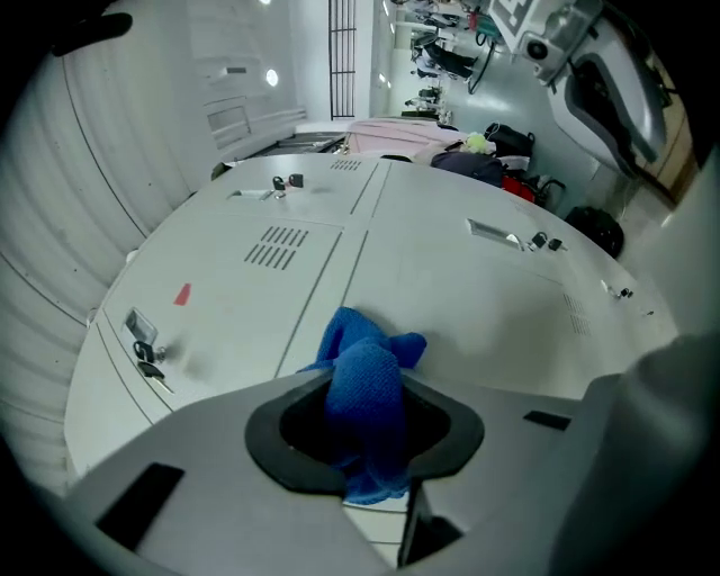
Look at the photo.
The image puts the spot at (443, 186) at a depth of 31.2 cm.
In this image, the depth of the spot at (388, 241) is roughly 20.3 cm.
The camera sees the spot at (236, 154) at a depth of 262.4 cm.
